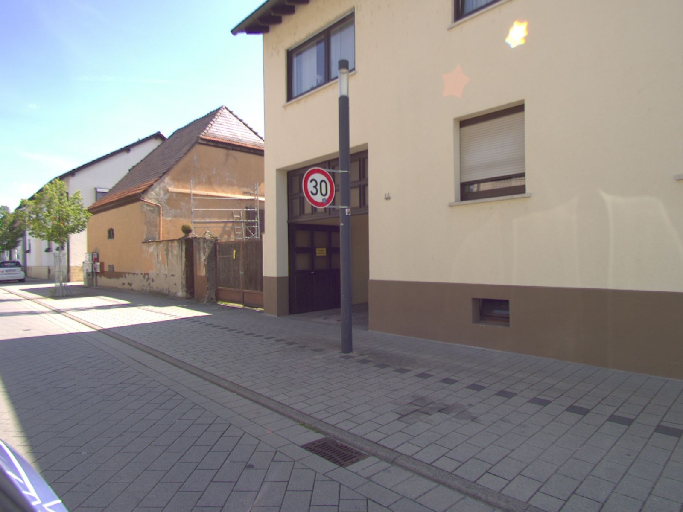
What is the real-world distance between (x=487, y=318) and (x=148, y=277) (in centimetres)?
1546

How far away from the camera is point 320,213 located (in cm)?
990

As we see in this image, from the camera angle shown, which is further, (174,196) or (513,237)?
(174,196)

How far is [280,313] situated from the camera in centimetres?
1079

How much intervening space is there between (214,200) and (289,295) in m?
11.3

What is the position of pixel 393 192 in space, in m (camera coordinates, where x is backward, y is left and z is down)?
(-7.80, -0.96, -1.13)

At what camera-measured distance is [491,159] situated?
6.55m

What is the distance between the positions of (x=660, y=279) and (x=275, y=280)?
7.99 metres

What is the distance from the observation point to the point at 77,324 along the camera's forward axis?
10.1m

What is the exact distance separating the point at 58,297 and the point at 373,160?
51.9ft

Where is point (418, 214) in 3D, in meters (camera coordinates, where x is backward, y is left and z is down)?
(-7.37, -1.35, -0.69)

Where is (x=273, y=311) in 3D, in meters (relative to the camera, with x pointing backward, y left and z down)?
(-10.82, 1.70, 1.35)

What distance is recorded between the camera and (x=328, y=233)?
11.8m

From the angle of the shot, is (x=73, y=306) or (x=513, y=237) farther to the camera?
(x=73, y=306)

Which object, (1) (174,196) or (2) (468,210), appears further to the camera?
(1) (174,196)

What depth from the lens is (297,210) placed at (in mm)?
11361

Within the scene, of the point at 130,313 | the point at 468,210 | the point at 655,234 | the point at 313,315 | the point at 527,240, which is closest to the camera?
the point at 655,234

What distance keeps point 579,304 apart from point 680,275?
3.71 ft

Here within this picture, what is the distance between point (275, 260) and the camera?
1075 centimetres

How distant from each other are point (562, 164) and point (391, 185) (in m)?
3.03

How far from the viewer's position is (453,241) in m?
6.87

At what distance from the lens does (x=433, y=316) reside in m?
7.16

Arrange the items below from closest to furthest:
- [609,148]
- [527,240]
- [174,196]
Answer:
[609,148]
[527,240]
[174,196]
